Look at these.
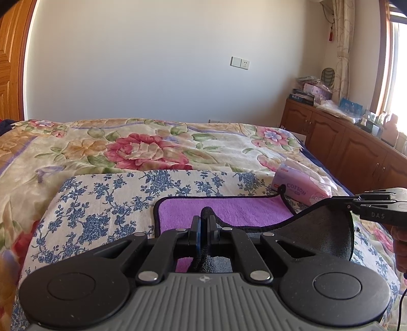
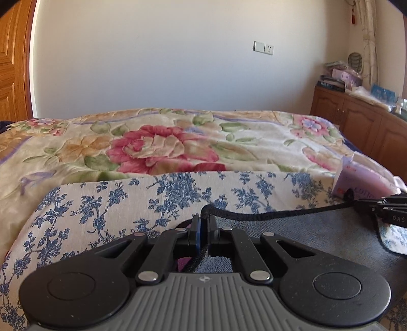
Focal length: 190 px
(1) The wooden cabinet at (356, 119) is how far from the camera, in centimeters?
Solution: about 101.2 centimetres
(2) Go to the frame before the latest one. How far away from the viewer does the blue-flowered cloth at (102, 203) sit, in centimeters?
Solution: about 31.0 centimetres
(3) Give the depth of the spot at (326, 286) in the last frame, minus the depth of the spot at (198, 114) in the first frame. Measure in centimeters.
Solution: -153.7 centimetres
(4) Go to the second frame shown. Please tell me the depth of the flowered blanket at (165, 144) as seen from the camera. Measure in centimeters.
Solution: about 45.8 centimetres
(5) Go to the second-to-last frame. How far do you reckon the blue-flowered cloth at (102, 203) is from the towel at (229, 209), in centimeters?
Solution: about 24.2 centimetres
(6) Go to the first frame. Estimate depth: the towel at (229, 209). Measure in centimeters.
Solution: about 36.0 centimetres
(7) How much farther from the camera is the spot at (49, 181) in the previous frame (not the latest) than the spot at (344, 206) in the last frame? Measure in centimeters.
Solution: 9.3 centimetres
